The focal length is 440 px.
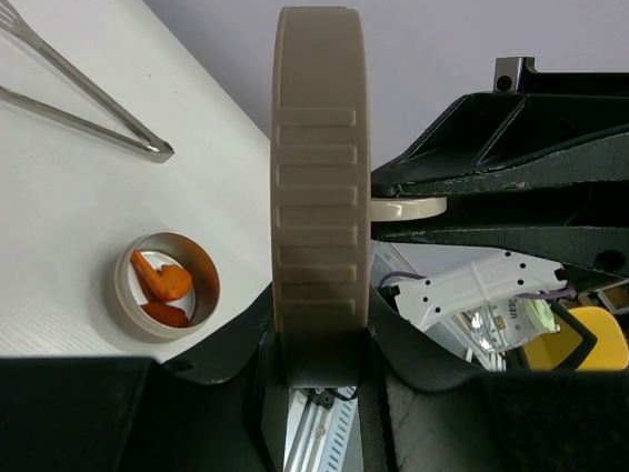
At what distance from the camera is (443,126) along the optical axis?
0.16 metres

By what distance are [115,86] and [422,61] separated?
0.46m

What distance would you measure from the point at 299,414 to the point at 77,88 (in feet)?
1.63

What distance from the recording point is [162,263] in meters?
0.50

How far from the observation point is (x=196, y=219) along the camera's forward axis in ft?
1.91

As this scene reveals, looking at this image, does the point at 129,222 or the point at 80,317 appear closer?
the point at 80,317

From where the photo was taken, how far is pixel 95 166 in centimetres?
50.2

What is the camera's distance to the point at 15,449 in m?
0.03

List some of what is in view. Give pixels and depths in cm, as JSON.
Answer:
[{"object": "tin", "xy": [123, 294], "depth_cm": 42.0}, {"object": "beige lid", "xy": [321, 160], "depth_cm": 8.7}]

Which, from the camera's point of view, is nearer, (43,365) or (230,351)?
(43,365)

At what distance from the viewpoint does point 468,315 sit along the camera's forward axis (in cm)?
104.1

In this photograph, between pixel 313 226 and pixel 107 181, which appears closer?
pixel 313 226

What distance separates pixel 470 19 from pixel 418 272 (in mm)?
508

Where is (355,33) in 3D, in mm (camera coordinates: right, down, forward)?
(9, -46, 98)

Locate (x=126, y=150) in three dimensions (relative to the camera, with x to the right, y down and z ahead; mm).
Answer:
(-237, -108, 543)

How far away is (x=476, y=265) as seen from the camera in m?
0.53

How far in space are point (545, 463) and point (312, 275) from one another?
0.192 feet

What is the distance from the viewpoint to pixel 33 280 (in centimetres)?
40.8
